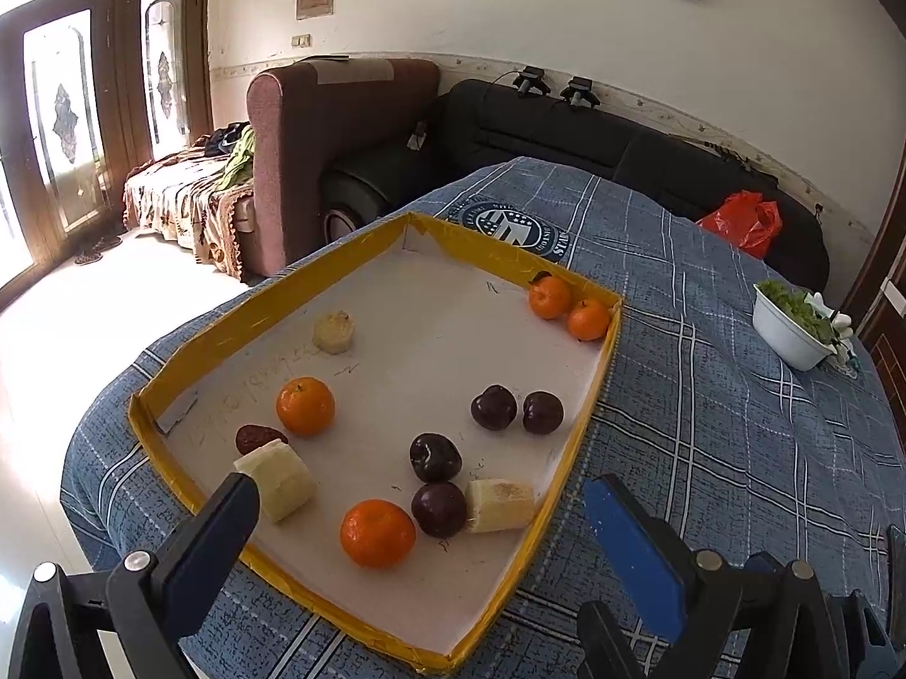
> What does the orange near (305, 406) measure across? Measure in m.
About 0.036 m, judging by the image.
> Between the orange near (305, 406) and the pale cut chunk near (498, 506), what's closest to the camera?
The pale cut chunk is closest.
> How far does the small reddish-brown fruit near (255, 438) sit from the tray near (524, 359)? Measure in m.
I get 0.205 m.
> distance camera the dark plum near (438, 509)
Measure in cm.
Close to 18.4 cm.
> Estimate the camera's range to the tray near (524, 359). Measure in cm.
Estimated at 30.0 cm.
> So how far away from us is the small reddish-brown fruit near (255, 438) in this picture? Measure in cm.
It's roughly 20.4 cm from the lens.
